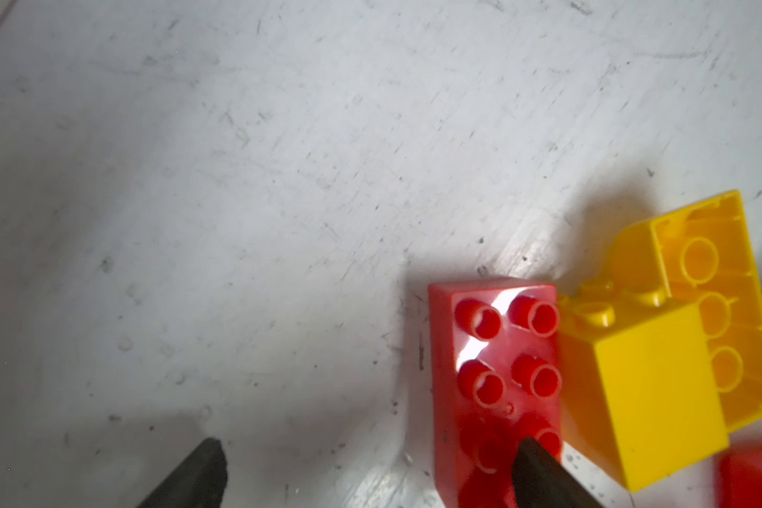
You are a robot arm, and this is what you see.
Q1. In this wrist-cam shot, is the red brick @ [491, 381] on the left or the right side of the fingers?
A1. right

